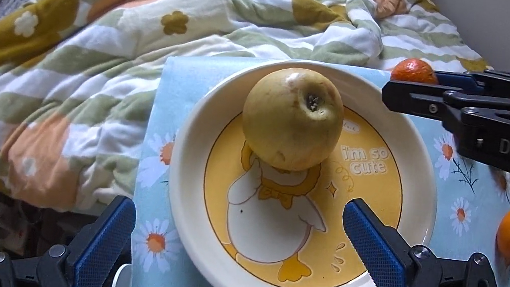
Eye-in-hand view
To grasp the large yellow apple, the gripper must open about 67 millimeters.
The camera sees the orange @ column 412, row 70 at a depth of 124 millimeters.
